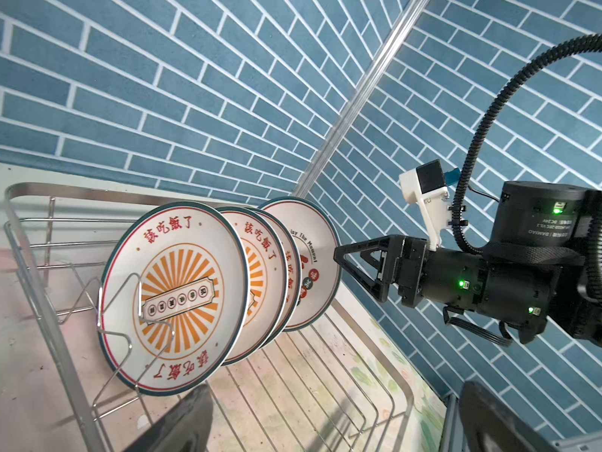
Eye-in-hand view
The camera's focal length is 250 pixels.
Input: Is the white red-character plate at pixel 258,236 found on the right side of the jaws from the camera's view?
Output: no
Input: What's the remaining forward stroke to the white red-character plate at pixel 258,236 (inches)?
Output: 9.2
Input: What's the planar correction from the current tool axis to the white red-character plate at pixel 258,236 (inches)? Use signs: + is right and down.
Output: [-3.7, 1.8]
